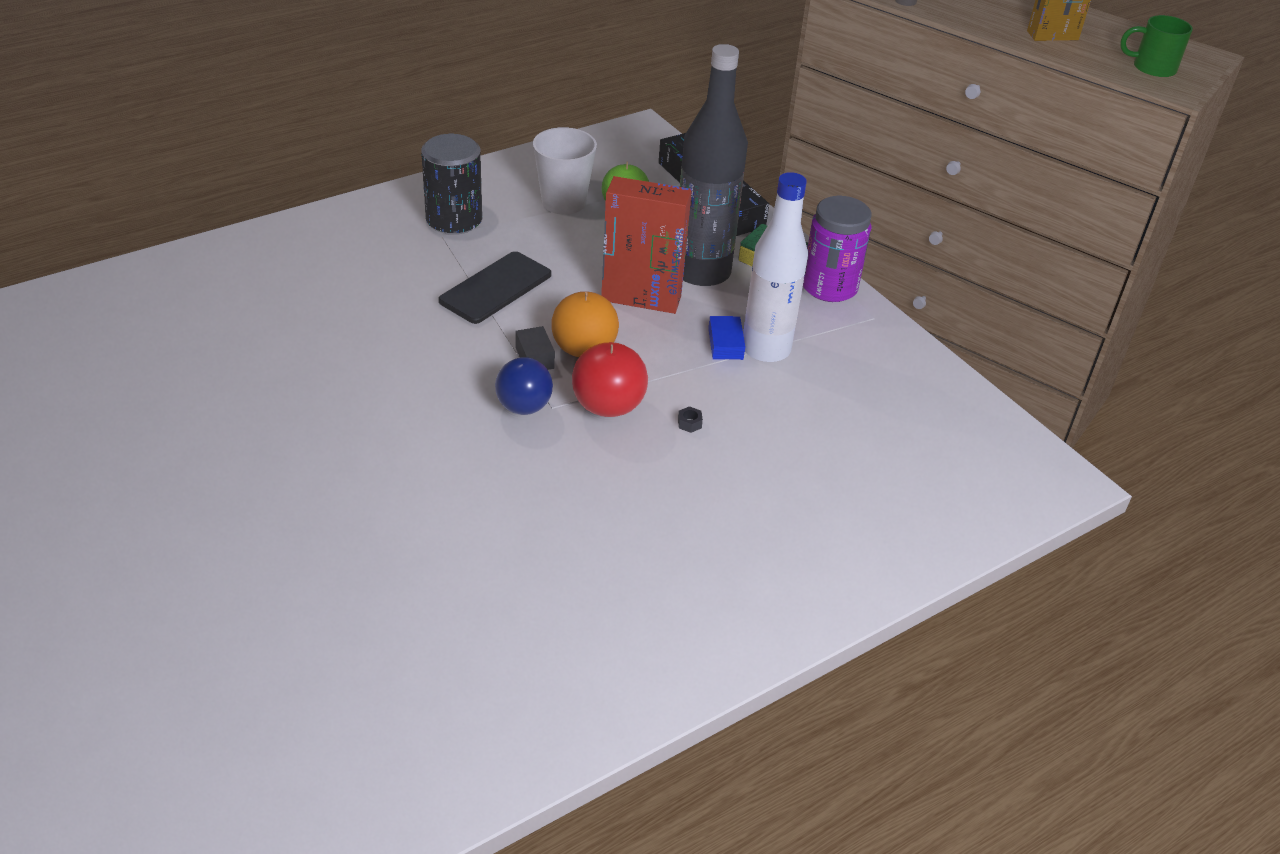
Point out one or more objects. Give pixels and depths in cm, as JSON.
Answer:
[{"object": "box", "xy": [645, 244], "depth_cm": 154.2}, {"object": "ball", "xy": [524, 386], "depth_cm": 141.0}]

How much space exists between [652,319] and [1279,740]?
1489 mm

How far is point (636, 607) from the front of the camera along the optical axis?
1.26 m

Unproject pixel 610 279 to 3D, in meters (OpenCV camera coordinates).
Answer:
(-0.036, -0.179, 1.587)

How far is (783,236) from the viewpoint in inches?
56.59

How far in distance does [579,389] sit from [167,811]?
0.59 metres

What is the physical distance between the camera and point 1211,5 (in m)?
4.58

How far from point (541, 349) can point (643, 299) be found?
16.8cm

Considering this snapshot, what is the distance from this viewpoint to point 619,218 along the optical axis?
1.53 meters

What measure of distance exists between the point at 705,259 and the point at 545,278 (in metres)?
0.20

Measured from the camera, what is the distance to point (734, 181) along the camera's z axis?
1.55 metres

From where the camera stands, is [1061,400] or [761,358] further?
[1061,400]

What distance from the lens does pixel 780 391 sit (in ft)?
4.95

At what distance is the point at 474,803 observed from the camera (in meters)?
1.10

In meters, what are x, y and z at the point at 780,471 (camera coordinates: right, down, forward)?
(0.152, 0.048, 1.411)

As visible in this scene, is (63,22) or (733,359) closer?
(733,359)

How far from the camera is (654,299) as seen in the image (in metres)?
1.59

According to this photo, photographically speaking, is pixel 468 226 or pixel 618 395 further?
pixel 468 226
